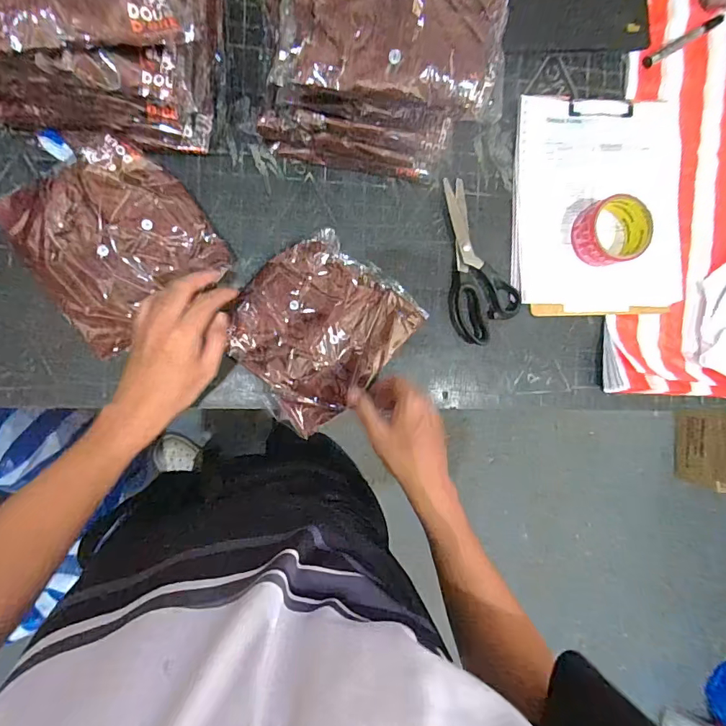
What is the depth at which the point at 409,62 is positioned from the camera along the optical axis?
41.2 cm

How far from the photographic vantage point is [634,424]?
1.568 m

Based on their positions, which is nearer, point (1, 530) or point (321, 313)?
point (1, 530)

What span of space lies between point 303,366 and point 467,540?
0.263 m

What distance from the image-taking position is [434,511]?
0.422 m

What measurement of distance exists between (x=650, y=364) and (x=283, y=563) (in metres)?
0.583

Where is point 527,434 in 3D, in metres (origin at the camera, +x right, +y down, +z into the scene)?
(0.564, 0.246, 1.544)

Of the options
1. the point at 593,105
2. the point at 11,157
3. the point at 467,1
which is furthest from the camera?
the point at 593,105

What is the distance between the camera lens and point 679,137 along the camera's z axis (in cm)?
62.9

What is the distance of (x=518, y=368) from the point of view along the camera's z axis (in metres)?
0.634

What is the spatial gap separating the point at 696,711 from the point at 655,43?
210.7 cm

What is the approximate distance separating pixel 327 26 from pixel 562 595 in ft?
5.807

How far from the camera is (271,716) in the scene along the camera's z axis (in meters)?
0.197

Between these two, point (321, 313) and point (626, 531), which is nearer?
point (321, 313)

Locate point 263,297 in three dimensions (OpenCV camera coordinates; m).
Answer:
(-0.122, -0.081, 0.553)

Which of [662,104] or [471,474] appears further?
[471,474]

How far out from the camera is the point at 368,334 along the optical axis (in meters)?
0.569

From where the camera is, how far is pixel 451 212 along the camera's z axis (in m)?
0.600

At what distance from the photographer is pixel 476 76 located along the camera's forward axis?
429 millimetres

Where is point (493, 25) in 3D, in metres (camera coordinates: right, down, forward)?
(0.127, -0.329, 0.439)

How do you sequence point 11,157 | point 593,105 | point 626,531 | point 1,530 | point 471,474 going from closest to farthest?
point 1,530 → point 11,157 → point 593,105 → point 471,474 → point 626,531

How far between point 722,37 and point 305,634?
92.4 cm

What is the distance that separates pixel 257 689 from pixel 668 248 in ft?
2.380
